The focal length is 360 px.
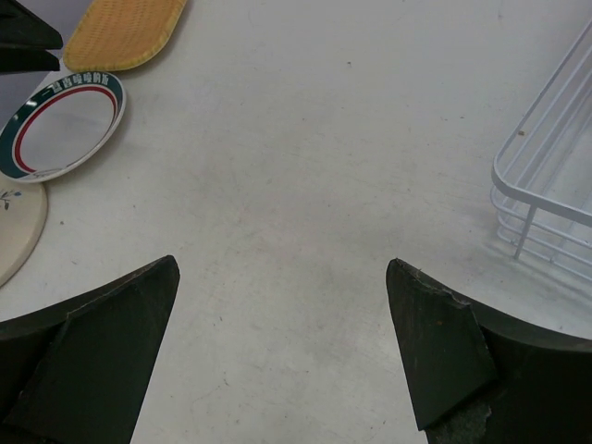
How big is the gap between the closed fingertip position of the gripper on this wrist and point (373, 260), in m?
0.20

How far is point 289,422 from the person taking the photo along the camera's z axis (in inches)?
11.54

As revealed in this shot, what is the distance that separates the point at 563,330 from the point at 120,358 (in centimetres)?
30.5

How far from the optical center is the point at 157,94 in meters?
0.51

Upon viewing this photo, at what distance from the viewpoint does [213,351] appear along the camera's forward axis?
0.34 m

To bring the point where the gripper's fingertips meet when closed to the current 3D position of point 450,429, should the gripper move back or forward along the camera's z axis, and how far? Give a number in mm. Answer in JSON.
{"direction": "back", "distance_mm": 58}

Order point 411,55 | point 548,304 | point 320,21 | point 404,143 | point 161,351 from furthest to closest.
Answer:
point 320,21 → point 411,55 → point 404,143 → point 161,351 → point 548,304

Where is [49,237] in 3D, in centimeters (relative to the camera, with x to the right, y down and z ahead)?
(-31.1, 1.2, 45.1)

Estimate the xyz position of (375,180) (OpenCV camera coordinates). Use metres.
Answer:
(0.079, -0.047, 0.363)

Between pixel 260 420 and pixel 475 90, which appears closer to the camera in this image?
pixel 260 420

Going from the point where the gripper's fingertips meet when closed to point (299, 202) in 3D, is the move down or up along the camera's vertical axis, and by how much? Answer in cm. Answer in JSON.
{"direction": "up", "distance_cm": 4.3}

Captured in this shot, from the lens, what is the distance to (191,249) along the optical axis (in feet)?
1.27

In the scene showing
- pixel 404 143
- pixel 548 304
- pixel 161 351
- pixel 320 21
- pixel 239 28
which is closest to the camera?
pixel 548 304

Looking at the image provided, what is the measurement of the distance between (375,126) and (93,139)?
0.38m

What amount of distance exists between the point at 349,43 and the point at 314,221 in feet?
0.81

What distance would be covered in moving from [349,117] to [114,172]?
0.31m

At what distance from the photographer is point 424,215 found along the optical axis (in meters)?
0.34

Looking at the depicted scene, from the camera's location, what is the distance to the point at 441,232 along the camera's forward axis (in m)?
0.33

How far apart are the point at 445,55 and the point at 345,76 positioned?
11.3 centimetres

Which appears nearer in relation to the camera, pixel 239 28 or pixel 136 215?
pixel 136 215

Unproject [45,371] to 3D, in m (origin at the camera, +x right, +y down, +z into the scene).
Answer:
(-0.051, 0.029, 0.072)

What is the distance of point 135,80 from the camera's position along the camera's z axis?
53.7 centimetres

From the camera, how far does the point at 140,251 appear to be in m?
0.41

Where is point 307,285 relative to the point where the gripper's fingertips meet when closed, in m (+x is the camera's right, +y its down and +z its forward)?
(0.017, 0.037, 0.188)

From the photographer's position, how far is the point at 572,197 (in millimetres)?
307

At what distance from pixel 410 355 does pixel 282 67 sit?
1.402 ft

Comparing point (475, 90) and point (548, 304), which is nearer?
point (548, 304)
